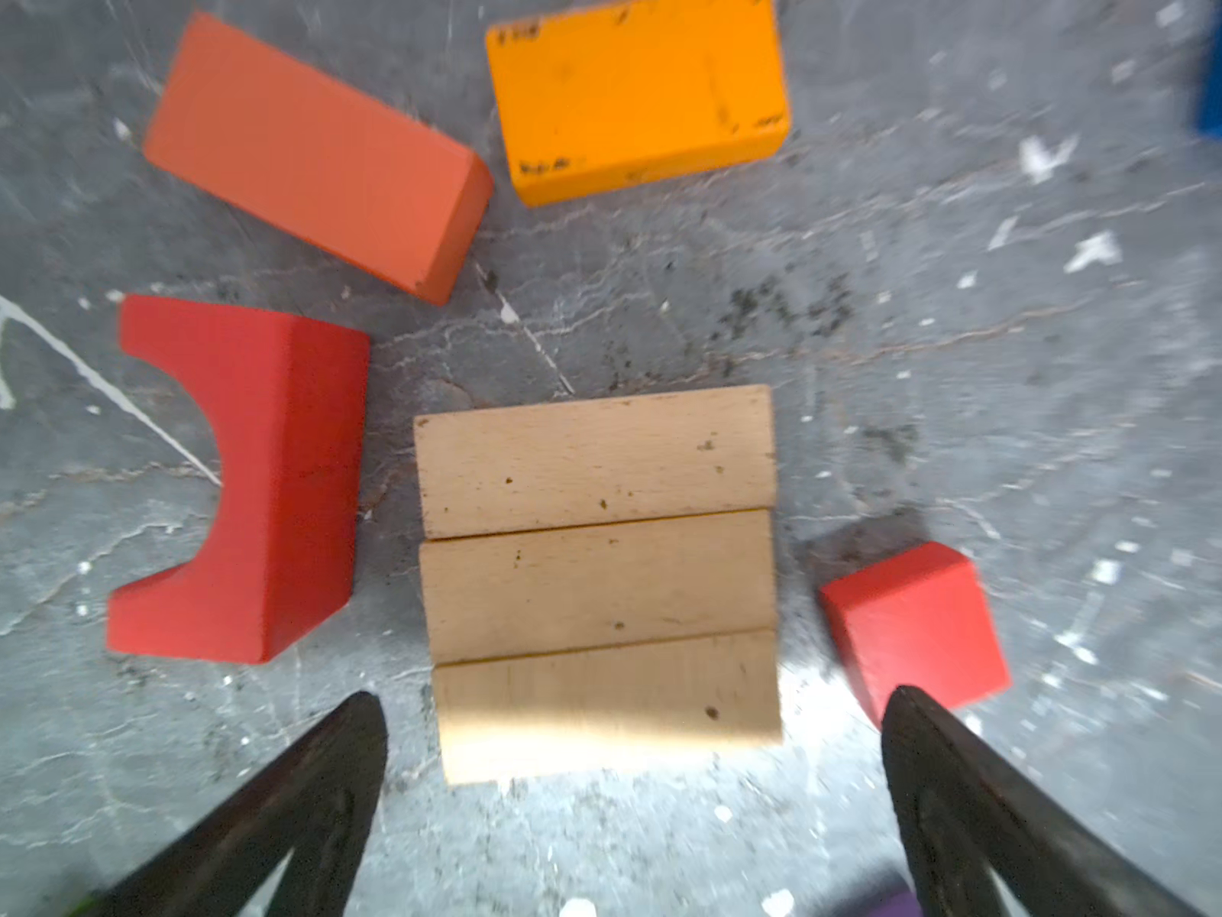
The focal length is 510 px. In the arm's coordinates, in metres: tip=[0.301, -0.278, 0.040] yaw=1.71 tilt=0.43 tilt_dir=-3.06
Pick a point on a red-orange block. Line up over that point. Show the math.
Red-orange block: pixel (271, 135)
Spot straight below the gripper: (627, 676)
Error right in the picture ≈ -0.069 m
Error up in the picture ≈ 0.106 m
Picture right, in the arm's axes = (cos(yaw), sin(yaw)) = (cos(1.71), sin(1.71)) = (-0.139, 0.990)
Picture up, in the arm's axes = (-sin(yaw), cos(yaw)) = (-0.990, -0.139)
Move = error right × picture right + error up × picture up = -0.069 × (-0.139, 0.990) + 0.106 × (-0.990, -0.139) = (-0.095, -0.083) m
Target = tip + move = (0.301, -0.278) + (-0.095, -0.083) = (0.206, -0.361) m
Distance to move = √((-0.095)² + (-0.083)²) = 0.126 m
Lined up before the move (within 0.02 m)? 0.126 ≥ 0.02, so no
